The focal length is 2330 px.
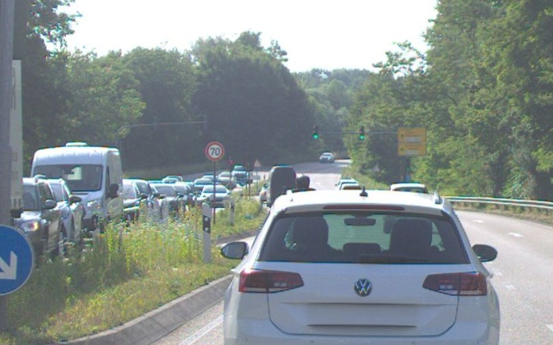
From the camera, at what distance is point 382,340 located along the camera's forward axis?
44.7 feet

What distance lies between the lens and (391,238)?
44.8 ft

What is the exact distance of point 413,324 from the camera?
13621mm

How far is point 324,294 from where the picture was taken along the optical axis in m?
13.7

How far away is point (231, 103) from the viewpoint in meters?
75.2

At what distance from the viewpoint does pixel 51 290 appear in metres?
23.1

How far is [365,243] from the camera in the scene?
13.7 metres

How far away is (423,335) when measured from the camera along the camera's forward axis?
44.9ft
